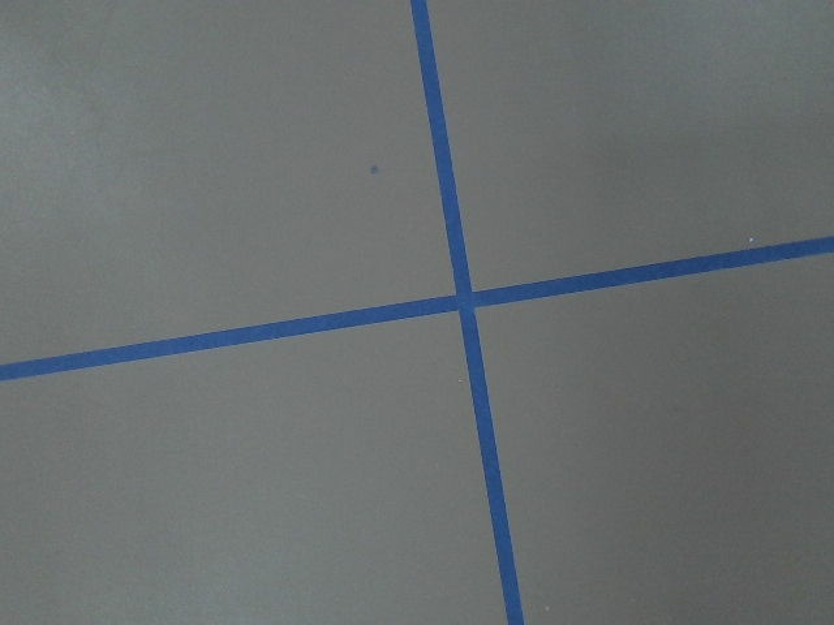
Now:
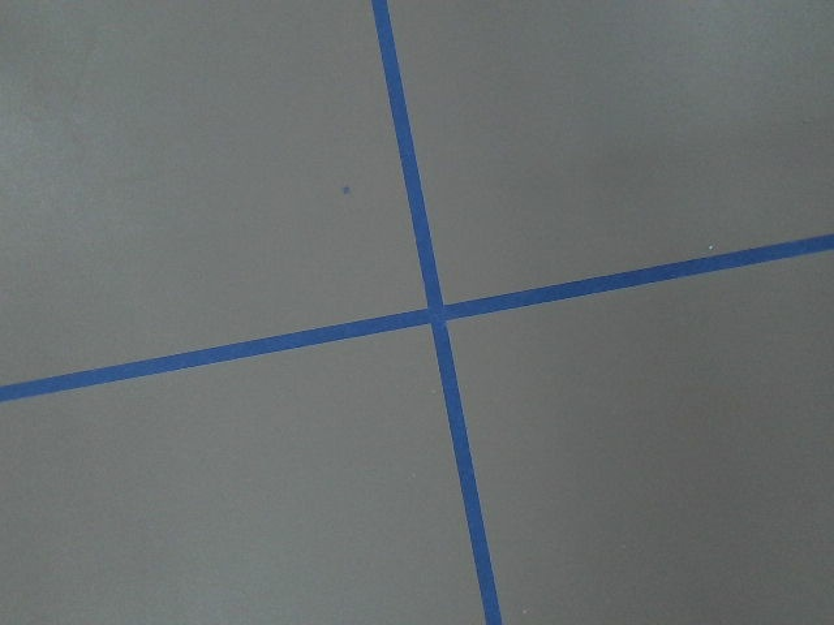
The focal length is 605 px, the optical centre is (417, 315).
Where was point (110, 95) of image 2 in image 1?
[130, 64]
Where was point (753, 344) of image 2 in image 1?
[792, 341]
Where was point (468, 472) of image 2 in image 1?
[493, 464]
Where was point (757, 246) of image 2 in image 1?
[799, 240]
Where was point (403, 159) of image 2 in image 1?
[434, 139]
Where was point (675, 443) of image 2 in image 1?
[708, 441]
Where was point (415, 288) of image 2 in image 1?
[443, 273]
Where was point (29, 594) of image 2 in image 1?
[37, 577]
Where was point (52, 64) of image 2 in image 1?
[71, 29]
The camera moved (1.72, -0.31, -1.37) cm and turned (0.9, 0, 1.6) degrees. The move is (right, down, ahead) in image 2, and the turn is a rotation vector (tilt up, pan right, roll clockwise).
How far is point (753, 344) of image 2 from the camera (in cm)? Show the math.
Match in image 1: (792, 341)
Lens distortion: small
With the camera's turn undone = (792, 341) rotated by (-0.9, 0, -1.6) degrees = (793, 340)
Parallax in x = 793 - 753 = 40 px
Pixels from centre = 793 - 417 = 376 px
Depth = (focal length * move right - pixels from centre * move ahead) / parallax = (605 * 1.72 - 376 * (-1.37)) / 40 = (1040.6 - (-515.12)) / 40 = 1555.72 / 40 = 38.9 cm
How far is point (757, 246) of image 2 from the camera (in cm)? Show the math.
Match in image 1: (799, 240)
Lens distortion: small
With the camera's turn undone = (799, 240) rotated by (-0.9, 0, -1.6) degrees = (796, 239)
Parallax in x = 796 - 757 = 39 px
Pixels from centre = 796 - 417 = 379 px
Depth = (focal length * move right - pixels from centre * move ahead) / parallax = (605 * 1.72 - 379 * (-1.37)) / 39 = (1040.6 - (-519.23)) / 39 = 1559.83 / 39 = 40.0 cm
